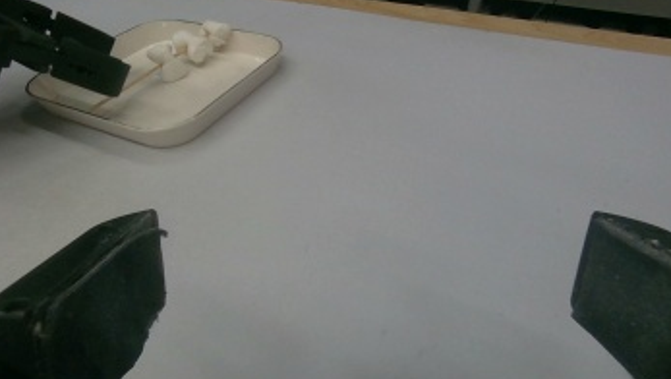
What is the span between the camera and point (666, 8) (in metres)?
1.382

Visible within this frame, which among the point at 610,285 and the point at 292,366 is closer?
the point at 610,285

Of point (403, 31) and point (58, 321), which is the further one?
point (403, 31)

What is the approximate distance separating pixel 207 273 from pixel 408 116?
0.170m

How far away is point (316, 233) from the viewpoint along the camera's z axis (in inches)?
8.31

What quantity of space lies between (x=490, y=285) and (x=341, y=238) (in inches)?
2.81

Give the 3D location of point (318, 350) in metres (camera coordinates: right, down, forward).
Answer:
(-0.007, 0.064, 0.164)

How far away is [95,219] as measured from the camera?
0.221 metres

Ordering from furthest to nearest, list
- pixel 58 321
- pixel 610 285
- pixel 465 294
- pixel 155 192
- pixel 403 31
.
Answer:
1. pixel 403 31
2. pixel 155 192
3. pixel 465 294
4. pixel 610 285
5. pixel 58 321

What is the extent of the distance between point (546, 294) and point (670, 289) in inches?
4.85

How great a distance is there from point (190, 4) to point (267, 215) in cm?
35.6

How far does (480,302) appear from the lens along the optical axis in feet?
0.588

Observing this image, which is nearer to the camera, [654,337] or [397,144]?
[654,337]

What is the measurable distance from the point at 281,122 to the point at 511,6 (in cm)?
169.2

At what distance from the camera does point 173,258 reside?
201mm

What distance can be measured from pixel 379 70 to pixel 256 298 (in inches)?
8.77

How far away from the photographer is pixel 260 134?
0.908 feet

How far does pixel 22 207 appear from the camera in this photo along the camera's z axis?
0.751 ft

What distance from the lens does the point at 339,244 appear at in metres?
0.205

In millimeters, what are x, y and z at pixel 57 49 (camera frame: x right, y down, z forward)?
(-169, -85, 251)

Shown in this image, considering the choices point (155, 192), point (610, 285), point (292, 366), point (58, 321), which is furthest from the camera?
point (155, 192)

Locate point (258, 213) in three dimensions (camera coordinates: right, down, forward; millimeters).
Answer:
(-41, 13, 222)

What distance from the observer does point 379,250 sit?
7.95 inches
